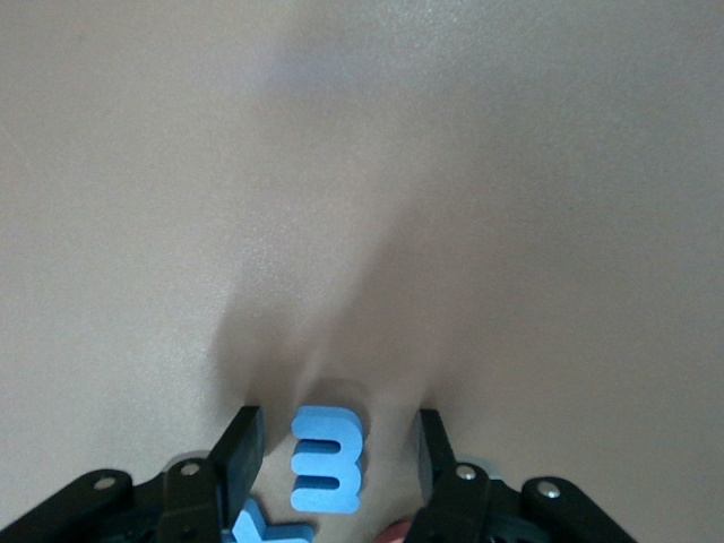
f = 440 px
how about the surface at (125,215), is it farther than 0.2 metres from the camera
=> no
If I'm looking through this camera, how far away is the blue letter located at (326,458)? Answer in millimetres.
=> 148 millimetres
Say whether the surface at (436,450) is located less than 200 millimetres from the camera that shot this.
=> yes
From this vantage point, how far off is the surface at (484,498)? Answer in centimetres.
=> 10.4 centimetres
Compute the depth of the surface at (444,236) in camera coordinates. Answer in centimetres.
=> 14.1 centimetres
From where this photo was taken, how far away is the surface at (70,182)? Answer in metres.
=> 0.140 metres
